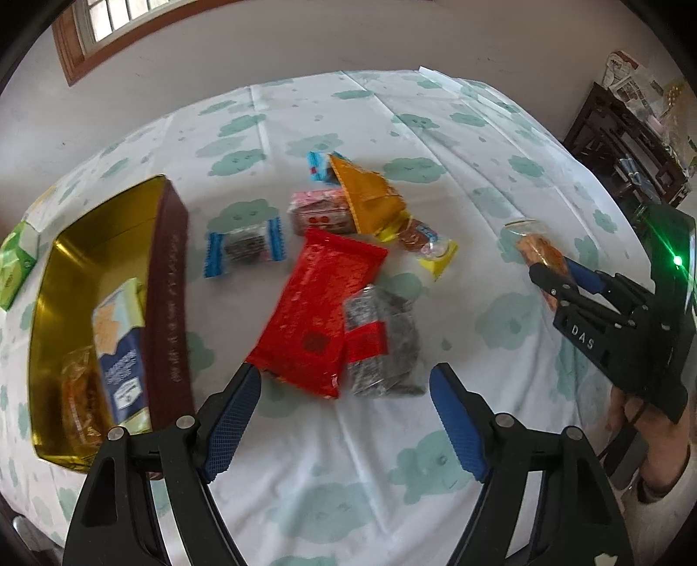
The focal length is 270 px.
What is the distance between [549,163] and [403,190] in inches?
11.41

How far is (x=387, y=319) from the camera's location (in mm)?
142

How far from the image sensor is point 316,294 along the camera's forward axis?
174mm

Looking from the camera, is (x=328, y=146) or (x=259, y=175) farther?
(x=328, y=146)

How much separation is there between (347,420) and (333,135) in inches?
11.50

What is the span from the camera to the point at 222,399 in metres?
0.082

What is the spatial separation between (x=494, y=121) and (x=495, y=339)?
0.387 meters

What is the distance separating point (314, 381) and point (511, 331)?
0.490 ft

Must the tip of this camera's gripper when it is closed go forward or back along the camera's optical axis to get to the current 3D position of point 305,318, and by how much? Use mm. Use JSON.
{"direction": "forward", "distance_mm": 36}

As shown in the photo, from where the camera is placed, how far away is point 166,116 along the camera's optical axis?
340mm

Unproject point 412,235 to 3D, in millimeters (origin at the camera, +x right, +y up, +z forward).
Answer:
(47, 43, 186)

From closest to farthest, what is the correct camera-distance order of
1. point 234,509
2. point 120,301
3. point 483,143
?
point 234,509, point 120,301, point 483,143

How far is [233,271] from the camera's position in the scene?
7.63 inches

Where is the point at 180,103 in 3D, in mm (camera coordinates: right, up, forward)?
(-685, 791, 729)

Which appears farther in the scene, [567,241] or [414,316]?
[567,241]

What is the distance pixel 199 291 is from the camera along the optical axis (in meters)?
0.186

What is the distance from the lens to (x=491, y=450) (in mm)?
61

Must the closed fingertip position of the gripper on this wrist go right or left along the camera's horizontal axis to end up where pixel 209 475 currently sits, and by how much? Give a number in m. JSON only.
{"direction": "left", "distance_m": 0.040}

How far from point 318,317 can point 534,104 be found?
6.191ft

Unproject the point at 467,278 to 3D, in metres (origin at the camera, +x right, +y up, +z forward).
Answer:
(0.095, 0.014, 0.196)

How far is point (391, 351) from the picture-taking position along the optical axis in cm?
13.4

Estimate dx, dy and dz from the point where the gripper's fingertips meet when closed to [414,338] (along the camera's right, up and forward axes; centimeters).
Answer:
(3.8, 1.1, 1.7)

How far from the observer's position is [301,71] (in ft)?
2.621

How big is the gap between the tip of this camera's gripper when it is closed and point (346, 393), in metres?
0.038

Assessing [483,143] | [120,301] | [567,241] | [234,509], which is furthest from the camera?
[483,143]

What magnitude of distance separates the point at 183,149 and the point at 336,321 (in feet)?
1.063
